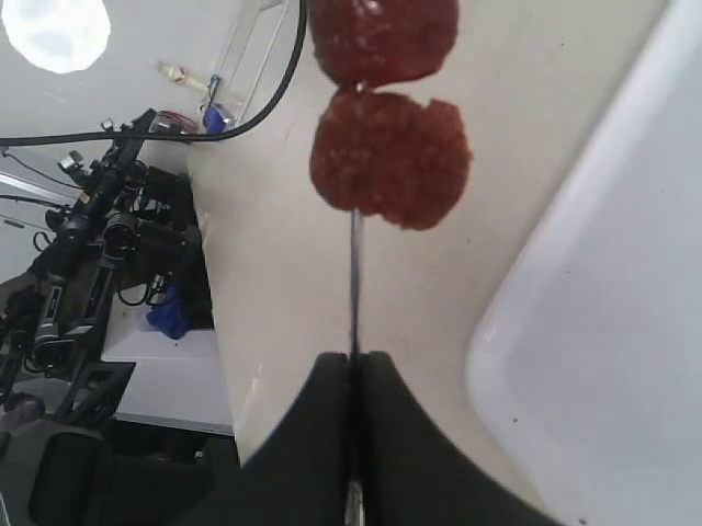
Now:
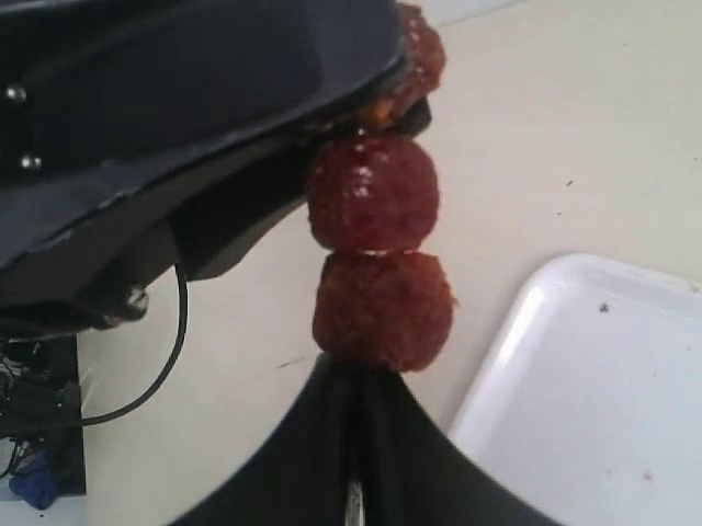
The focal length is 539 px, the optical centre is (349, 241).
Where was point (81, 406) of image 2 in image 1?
[202, 243]
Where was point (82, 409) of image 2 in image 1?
[203, 246]
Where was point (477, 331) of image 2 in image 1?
[637, 18]
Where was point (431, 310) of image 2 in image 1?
moved
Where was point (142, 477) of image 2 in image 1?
[260, 278]
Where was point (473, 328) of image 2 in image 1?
[631, 17]
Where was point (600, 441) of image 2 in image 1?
out of view
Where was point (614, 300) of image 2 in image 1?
out of view
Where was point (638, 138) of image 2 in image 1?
out of view
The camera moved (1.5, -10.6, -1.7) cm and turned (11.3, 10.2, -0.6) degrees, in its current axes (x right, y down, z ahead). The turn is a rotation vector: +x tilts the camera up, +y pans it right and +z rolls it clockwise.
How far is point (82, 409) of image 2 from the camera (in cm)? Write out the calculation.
Same point in image 1: (203, 246)
Lens distortion: small
Corrected for the turn = (203, 246) rotated by (-11.3, -10.2, 0.6) degrees = (88, 356)
Parallax in y = 356 − 409 = -53 px
Pixels from centre = 356 − 241 = 115 px
Depth = (focal length × move down − pixels from centre × move ahead) ÷ parallax = (539 × (-10.6) − 115 × (-1.7)) ÷ (-53) = (-5713.4 − (-195.5)) ÷ (-53) = -5517.9 ÷ (-53) = 104.1 cm
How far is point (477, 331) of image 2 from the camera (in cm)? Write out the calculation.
Same point in image 1: (637, 18)
Lens distortion: small
Corrected for the turn = (637, 18) rotated by (-11.3, -10.2, 0.6) degrees = (513, 148)
Parallax in y = 148 − 331 = -183 px
Pixels from centre = 148 − 241 = -93 px
Depth = (focal length × move down − pixels from centre × move ahead) ÷ parallax = (539 × (-10.6) − (-93) × (-1.7)) ÷ (-183) = (-5713.4 − 158.1) ÷ (-183) = -5871.5 ÷ (-183) = 32.1 cm
